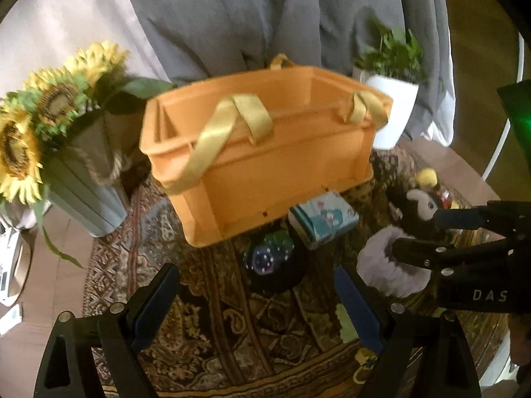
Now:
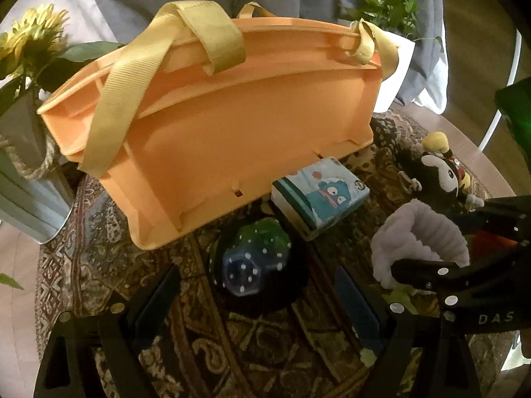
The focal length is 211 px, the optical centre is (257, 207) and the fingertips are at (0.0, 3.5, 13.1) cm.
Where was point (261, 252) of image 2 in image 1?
[276, 250]
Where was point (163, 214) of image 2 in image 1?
[213, 224]
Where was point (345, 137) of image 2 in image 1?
[348, 175]
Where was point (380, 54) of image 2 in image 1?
[371, 115]
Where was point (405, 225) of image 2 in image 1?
[381, 245]
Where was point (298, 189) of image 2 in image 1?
[306, 213]
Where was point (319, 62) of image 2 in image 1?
[325, 126]
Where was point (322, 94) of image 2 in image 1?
[329, 147]
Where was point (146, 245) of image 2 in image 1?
[197, 244]
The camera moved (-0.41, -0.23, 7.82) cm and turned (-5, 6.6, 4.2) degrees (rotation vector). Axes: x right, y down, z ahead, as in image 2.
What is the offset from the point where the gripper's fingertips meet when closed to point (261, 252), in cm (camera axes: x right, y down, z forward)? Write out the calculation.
In image 1: (276, 250)
Lens distortion: small
With the camera's turn undone = (276, 250) rotated by (5, -6.6, -4.2) degrees = (254, 230)
Shift in y = 230 − 252 = -22 px
Pixels from centre = 230 − 207 = 23 px
Depth = (focal length × move down − pixels from centre × move ahead) ÷ shift = (211 × (-0.23) − 23 × 7.82) ÷ (-22) = (-48.53 − 179.86) ÷ (-22) = -228.39 ÷ (-22) = 10.4 cm
Right of the camera = (x − centre x) × depth ÷ focal length = (261 − 257) × 10.4 ÷ 211 = 0.2 cm
Down from the camera = (y − centre y) × depth ÷ focal length = (252 − 207) × 10.4 ÷ 211 = 2.2 cm
From the fingertips = (right, down, depth) − fingertips = (0.2, 2.2, 10.4) − (0.0, 3.5, 13.1) = (0.2, -1.3, -2.7) cm
Between the fingers? no
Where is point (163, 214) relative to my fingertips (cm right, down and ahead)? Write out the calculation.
In image 1: (213, 224)
Lens distortion: too large to triangulate
Depth by eye ≈ 14.5 cm
Right of the camera ≈ -6.9 cm
Down from the camera ≈ 0.6 cm
From the fingertips = (right, down, depth) − fingertips = (-6.9, 0.6, 14.5) − (0.0, 3.5, 13.1) = (-6.9, -2.9, 1.4) cm
Between the fingers? no
